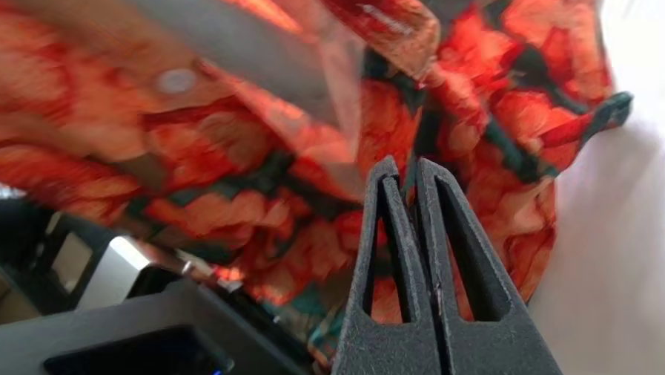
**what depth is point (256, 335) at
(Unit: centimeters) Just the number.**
49.0

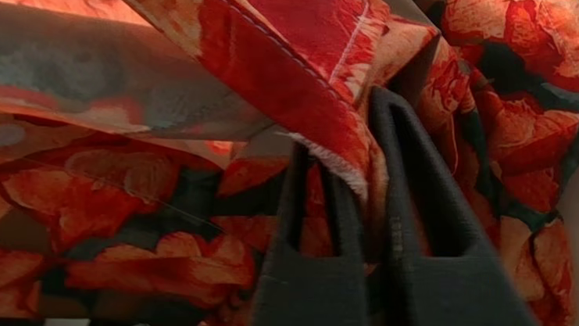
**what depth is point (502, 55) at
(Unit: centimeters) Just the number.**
25.7

